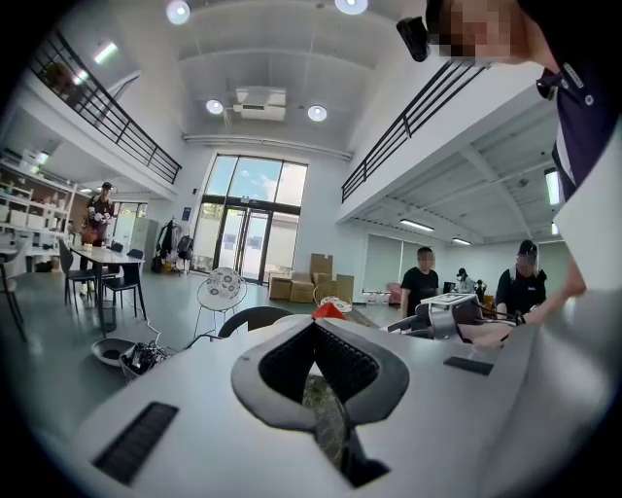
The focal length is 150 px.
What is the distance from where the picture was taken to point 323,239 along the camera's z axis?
169.98 inches

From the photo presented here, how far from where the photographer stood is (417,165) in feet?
4.79

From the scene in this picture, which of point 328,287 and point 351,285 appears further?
point 351,285

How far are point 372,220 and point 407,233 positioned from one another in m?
1.74

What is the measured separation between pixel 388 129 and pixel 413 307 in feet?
9.55

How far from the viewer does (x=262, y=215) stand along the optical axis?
427.9 cm

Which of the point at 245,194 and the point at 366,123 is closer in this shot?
the point at 366,123

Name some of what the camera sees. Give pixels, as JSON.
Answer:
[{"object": "watermelon", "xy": [330, 311]}]

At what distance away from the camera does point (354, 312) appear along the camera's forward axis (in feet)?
10.95

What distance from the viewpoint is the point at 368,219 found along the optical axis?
4.35m

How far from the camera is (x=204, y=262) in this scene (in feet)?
12.58

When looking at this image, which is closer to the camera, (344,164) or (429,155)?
(429,155)

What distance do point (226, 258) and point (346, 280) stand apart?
143.01 inches

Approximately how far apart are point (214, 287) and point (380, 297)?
15.210ft

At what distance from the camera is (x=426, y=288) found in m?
1.34

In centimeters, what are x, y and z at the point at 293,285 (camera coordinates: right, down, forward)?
(-42.8, 82.6, 314.2)

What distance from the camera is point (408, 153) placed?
5.247ft

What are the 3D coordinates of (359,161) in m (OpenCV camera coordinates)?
(1.246, -2.307, 3.522)
